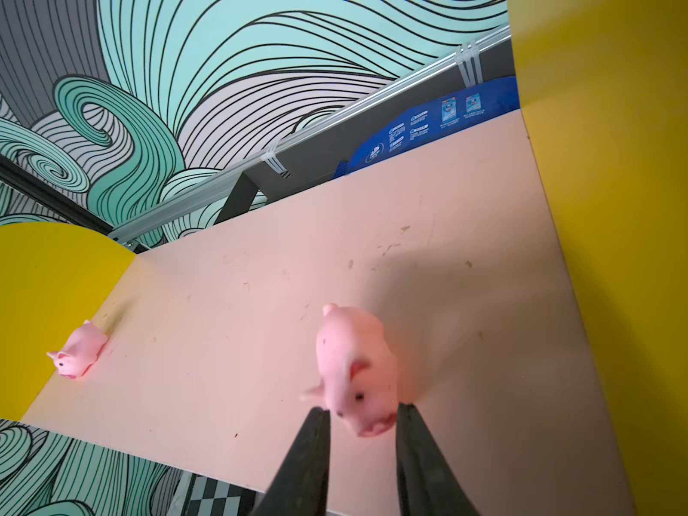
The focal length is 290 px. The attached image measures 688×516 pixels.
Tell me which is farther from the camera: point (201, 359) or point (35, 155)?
point (35, 155)

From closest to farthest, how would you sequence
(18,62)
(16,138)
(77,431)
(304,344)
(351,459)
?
(351,459), (304,344), (77,431), (18,62), (16,138)

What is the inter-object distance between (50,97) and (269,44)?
0.362 meters

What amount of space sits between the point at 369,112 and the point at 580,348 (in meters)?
0.312

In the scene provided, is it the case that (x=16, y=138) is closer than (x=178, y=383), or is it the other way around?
(x=178, y=383)

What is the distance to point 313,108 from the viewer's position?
1.264 ft

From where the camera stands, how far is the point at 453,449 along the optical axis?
9.7 centimetres

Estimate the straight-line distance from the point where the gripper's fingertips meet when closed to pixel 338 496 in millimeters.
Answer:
39

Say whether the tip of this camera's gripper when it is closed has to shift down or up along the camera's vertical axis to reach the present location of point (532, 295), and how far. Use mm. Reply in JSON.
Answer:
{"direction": "up", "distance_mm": 36}

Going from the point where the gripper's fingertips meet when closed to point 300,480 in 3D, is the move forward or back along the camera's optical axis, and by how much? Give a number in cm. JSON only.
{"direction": "back", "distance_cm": 3.2}

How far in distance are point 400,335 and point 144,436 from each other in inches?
6.90

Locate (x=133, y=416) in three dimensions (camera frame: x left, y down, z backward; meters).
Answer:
(0.142, 0.100, -0.204)

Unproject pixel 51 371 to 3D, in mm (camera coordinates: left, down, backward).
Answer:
(317, 115, -331)

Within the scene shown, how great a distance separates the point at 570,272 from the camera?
10.3 centimetres

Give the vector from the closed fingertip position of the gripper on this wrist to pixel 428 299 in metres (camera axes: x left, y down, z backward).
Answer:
(-0.034, -0.032, -0.036)

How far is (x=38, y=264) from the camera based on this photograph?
0.338 meters

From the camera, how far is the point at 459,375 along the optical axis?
10.8 centimetres

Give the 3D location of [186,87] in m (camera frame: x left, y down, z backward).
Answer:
(0.210, -0.214, -0.395)

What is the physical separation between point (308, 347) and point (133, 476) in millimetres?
785

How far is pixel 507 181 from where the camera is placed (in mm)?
144

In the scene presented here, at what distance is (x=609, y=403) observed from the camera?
8.1 centimetres

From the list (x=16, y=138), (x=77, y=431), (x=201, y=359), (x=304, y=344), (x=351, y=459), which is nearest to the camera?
(x=351, y=459)

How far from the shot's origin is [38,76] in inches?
16.49

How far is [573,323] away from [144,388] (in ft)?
0.860

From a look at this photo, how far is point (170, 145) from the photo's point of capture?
476mm

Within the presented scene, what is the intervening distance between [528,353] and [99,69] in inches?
21.85

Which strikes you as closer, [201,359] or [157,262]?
[201,359]
